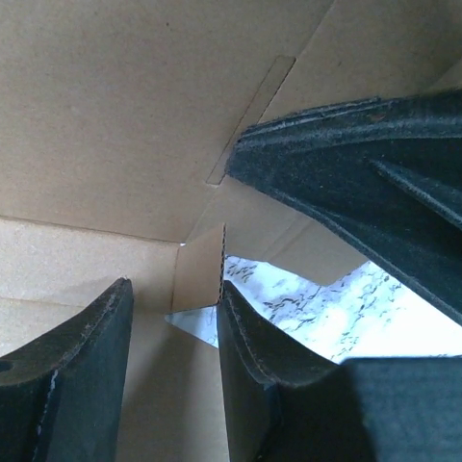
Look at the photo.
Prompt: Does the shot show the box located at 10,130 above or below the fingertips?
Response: above

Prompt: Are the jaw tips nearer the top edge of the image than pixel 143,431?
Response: yes

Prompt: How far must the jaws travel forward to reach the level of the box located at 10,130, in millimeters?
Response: around 8 mm

